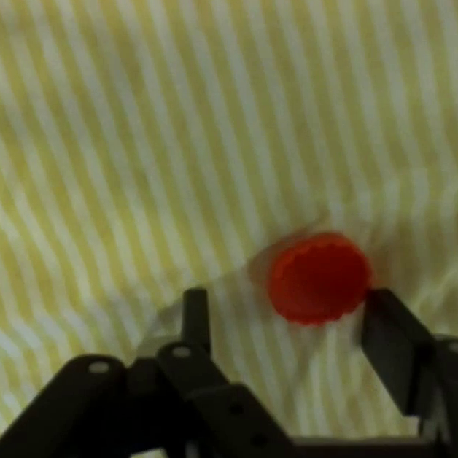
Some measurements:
### What does the orange chip measure across? Reply in plain English.
3.1 centimetres

